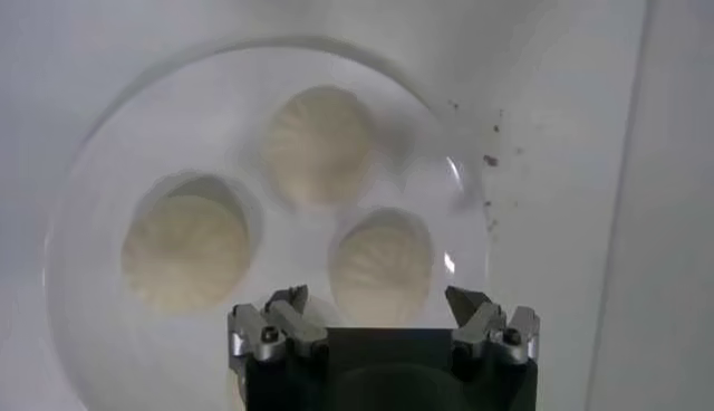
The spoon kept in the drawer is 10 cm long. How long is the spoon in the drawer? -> The spoon in the drawer is 10 cm long.
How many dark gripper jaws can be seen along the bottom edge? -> There are two jaws, one on each side.
Depth of the plate at (102, 169) from the viewer? A rough figure will do. -> 9 inches.
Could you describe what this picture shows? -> Seen from above, pale, round, pleated items that look like buns sit on a clear or whitish round plate on a white surface with some dark specks, with an open dark gripper at the bottom edge.
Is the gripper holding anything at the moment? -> Its jaws are open and don't appear to be holding anything.
